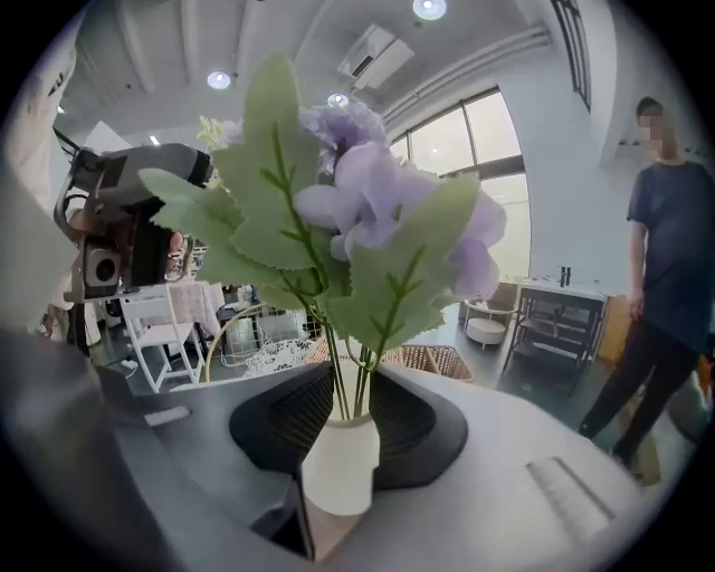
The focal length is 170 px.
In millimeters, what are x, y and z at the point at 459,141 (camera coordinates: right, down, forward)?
(2044, -2731, 2423)

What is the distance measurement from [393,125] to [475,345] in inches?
194.00

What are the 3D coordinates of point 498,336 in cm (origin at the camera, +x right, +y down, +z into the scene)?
(155.2, 60.2, 145.6)

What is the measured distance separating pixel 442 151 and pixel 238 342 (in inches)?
185.61

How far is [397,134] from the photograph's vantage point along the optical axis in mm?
3565

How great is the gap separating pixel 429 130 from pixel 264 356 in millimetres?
4846

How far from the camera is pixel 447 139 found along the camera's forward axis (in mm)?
2622

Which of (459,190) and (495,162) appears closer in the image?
(459,190)

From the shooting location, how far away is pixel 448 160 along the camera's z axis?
8.982 feet

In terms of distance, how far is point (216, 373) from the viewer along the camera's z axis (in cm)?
100.0

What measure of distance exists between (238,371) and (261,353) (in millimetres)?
872

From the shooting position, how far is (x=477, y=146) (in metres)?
2.173

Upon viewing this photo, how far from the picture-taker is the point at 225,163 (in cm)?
13.5

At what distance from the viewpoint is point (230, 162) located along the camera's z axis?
13.5 cm

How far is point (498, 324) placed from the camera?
5.166 ft

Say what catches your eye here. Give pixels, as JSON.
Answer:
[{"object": "white vase", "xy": [341, 470]}]
